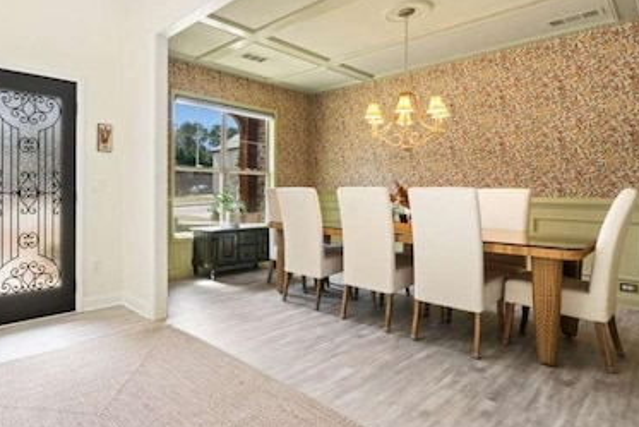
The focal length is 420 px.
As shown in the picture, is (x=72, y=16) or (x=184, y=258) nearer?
(x=72, y=16)

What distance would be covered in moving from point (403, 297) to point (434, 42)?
8.73 ft

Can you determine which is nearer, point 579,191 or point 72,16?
point 72,16

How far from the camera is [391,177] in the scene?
604cm

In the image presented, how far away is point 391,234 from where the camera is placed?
131 inches

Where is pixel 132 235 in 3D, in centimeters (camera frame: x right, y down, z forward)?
(-166, 19, 350)

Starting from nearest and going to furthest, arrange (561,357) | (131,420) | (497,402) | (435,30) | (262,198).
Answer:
(131,420), (497,402), (561,357), (435,30), (262,198)

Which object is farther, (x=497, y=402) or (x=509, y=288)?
(x=509, y=288)

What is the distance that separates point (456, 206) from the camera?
296cm

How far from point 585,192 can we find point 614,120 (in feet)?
2.34

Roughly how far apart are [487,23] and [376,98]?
6.53 feet

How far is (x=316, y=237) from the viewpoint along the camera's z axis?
3.80 m

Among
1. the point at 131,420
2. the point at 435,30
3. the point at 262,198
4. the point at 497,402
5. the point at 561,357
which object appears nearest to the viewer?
the point at 131,420

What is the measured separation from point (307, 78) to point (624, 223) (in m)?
4.00

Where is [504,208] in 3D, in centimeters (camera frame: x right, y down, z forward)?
(148, -7, 397)

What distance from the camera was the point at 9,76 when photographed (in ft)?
9.16

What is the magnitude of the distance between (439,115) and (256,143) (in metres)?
2.89

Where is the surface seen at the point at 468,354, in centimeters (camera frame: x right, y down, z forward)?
(89, 88, 306)

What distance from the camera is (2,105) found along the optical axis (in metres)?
2.79

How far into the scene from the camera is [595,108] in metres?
4.64

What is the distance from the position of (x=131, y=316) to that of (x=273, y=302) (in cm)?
127

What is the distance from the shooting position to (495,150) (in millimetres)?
5205

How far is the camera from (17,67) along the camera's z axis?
2821 mm
